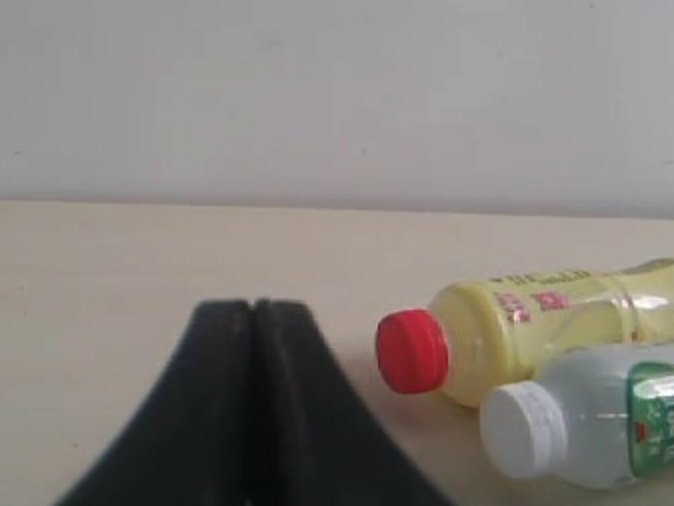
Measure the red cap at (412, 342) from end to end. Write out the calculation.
True size ~ 4.0 cm
Endpoints: (412, 311), (412, 393)
Size in the image = 393 - 311 = 82 px
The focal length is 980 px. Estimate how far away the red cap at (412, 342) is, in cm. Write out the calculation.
Depth = focal length * true size / size in the image = 980 * 4.0 / 82 = 47.8 cm
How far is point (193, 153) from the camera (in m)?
0.716
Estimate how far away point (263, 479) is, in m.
0.098
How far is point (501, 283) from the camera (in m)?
0.519
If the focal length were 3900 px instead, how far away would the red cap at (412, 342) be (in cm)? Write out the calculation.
Depth = focal length * true size / size in the image = 3900 * 4.0 / 82 = 190.2 cm
